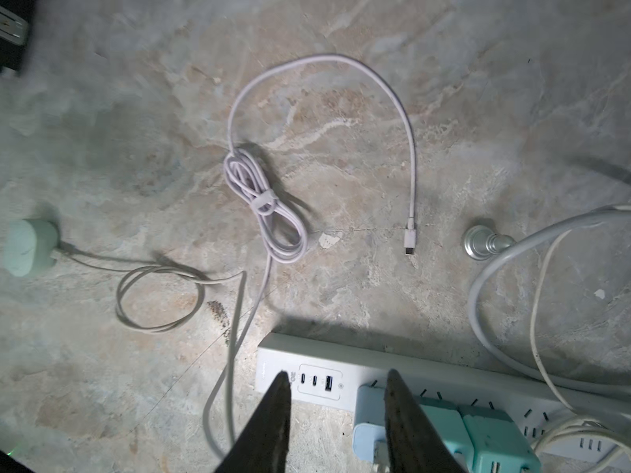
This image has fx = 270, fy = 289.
Q: Say the depth of the mint green case at pixel (30, 253).
A. 309 mm B. 206 mm
A: A
Q: distance from camera to the point at (152, 268)?
A. 165 mm B. 301 mm
A: B
Q: Could you tell me how far apart the grey power strip at pixel (417, 365) and the point at (161, 320) really are?
A. 168 mm B. 275 mm
A: B
Q: How far does the grey power strip at pixel (417, 365) lie from the point of view of this shot?
A. 89 mm B. 389 mm C. 238 mm D. 146 mm
A: C
Q: depth of the point at (532, 383)
A. 88 mm B. 226 mm C. 55 mm D. 141 mm
A: B
Q: What is the distance between the camera and the point at (161, 320)?
A. 310 mm B. 1215 mm C. 613 mm
A: A
